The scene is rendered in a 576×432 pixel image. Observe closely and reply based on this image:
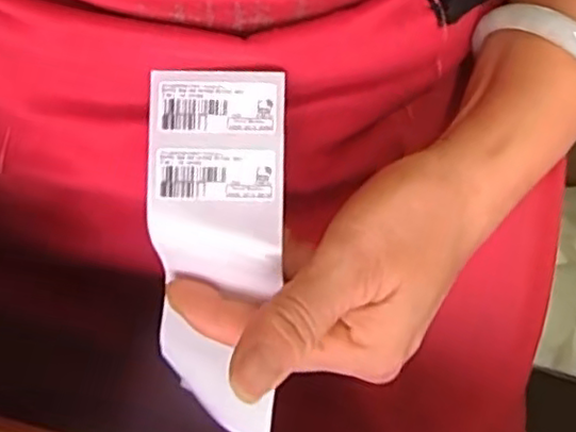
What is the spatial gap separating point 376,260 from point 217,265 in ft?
0.220

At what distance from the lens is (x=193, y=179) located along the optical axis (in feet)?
0.848

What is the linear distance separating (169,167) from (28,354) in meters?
0.270

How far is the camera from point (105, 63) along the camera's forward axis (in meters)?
0.249

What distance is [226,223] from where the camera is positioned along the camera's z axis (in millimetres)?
263

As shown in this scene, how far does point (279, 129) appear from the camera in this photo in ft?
0.845

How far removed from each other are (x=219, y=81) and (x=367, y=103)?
0.079m

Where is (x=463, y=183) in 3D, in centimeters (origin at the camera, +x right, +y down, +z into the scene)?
(6.4, -1.3, 25.1)

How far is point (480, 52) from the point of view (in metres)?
0.300

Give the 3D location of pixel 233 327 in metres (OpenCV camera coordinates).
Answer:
(-0.021, 0.041, 0.271)

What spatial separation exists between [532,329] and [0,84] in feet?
0.972

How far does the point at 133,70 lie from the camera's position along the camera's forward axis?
0.826ft

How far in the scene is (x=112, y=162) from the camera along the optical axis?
302 mm

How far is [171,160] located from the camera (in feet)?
0.844

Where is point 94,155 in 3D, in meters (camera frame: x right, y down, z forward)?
(-0.087, -0.028, 0.301)

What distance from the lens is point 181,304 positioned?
27.8 centimetres

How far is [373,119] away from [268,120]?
0.071m
